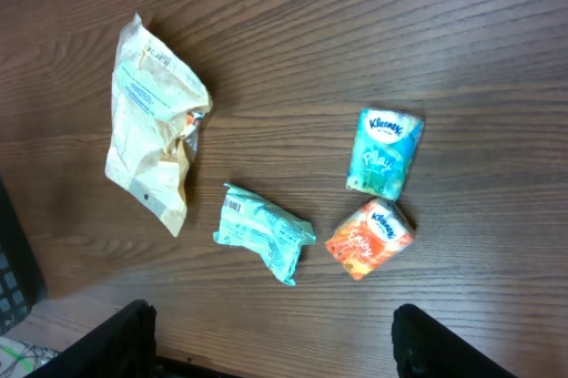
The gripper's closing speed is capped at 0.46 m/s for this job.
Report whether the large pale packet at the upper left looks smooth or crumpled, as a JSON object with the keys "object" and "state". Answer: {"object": "large pale packet", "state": "crumpled"}
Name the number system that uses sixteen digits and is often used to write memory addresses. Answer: Hexadecimal
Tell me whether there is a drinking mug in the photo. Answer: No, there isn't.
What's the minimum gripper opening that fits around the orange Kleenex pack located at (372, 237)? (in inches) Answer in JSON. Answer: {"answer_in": 2.2}
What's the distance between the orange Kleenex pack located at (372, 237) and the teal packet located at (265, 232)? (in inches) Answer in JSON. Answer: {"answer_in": 4.5}
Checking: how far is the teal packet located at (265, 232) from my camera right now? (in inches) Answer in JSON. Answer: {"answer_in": 15.3}
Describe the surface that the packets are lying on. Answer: They are lying on a brown surface with a wood-grain pattern.
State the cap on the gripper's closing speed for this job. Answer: The gripper's closing speed is capped at 0.46 m/s.
